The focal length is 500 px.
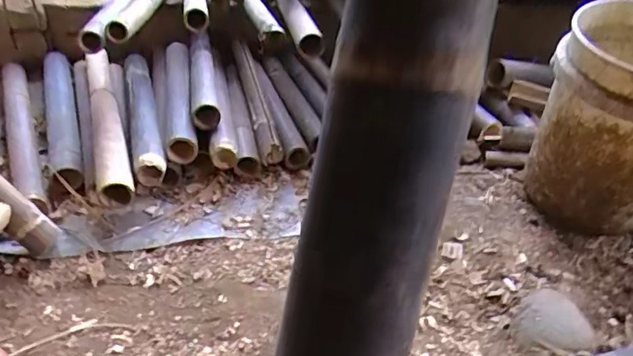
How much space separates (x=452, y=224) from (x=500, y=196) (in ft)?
0.546

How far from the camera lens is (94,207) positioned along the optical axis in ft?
3.089

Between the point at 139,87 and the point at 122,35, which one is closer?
the point at 122,35

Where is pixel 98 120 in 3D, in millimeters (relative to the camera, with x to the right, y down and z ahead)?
(-445, -117, 1027)

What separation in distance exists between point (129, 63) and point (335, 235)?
47.54 inches

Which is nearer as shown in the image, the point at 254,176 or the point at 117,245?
the point at 117,245

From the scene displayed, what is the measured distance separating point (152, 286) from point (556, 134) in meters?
0.775

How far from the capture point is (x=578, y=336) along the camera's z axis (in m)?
0.777

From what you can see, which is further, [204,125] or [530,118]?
[530,118]

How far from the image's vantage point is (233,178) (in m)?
1.056

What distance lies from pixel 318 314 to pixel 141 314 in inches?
25.94

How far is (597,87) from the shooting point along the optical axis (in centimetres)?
84.3

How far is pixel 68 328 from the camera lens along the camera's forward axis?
0.759m

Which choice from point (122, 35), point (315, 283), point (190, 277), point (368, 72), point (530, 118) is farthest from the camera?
point (530, 118)

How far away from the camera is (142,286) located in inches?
32.67

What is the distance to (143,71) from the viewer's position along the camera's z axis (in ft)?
4.038

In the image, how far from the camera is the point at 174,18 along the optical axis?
4.188 ft

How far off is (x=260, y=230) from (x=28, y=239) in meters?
0.380

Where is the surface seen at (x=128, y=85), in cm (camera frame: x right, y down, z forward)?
(-43.6, -21.4, 116.9)

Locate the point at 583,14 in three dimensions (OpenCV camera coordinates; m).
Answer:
(0.510, -0.313, 0.963)

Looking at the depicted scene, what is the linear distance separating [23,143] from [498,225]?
39.37 inches

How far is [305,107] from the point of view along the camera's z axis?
1.347 m

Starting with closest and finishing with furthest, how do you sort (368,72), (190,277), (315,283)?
1. (368,72)
2. (315,283)
3. (190,277)
